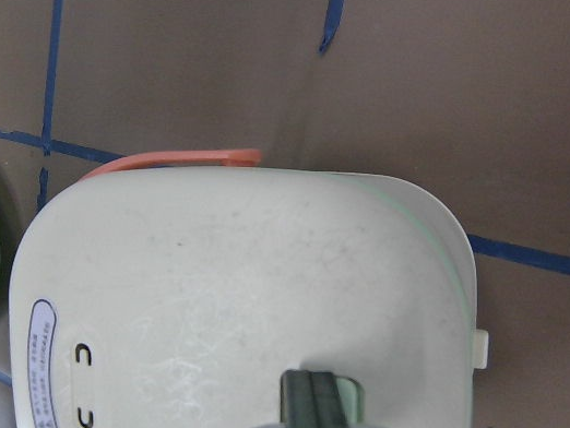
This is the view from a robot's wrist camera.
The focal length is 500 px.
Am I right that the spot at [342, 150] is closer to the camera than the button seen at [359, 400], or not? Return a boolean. false
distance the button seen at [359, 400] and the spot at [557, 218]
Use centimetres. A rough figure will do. 19 cm
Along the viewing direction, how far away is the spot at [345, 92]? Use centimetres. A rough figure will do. 33 cm
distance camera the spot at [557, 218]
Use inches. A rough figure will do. 11 in
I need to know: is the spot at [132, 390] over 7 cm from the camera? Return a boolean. true
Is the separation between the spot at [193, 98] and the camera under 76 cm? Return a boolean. true
